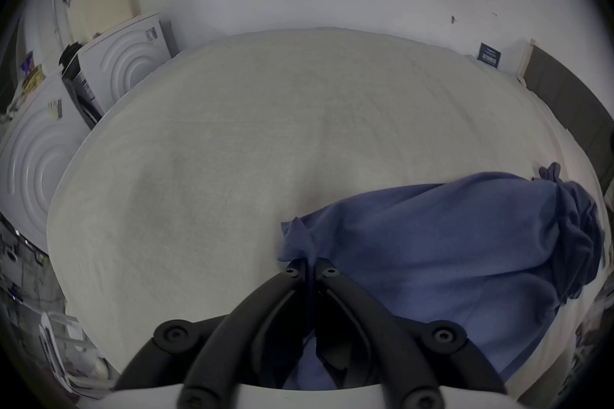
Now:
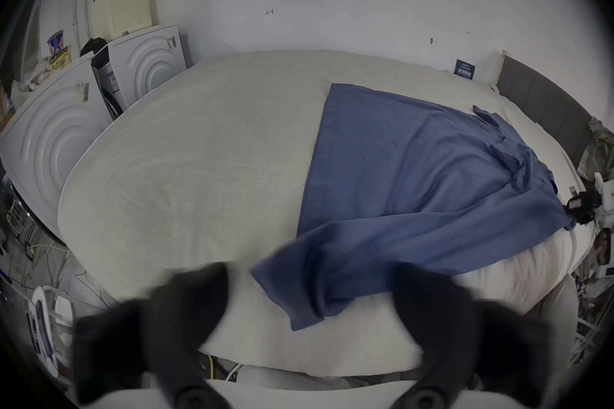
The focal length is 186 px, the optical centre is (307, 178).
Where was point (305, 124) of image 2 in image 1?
[251, 172]
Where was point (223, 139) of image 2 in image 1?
[146, 196]
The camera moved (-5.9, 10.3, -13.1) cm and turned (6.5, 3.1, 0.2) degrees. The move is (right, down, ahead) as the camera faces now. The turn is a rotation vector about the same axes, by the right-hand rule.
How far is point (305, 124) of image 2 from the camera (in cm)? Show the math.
Match in image 1: (251, 172)
Lens distortion: small
Corrected for the turn = (251, 172) rotated by (-6.5, -3.1, -0.2) degrees = (240, 193)
Shift in y = 193 - 124 = 69 px
Pixels from centre = 193 - 178 = 15 px
Depth = (focal length × move down - pixels from centre × move ahead) / shift = (186 × 10.3 - 15 × (-13.1)) / 69 = (1915.8 - (-196.5)) / 69 = 2112.3 / 69 = 30.6 cm
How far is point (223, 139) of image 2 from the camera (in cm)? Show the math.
Match in image 1: (146, 196)
Lens distortion: too large to triangulate
Depth by eye ≈ 28.0 cm
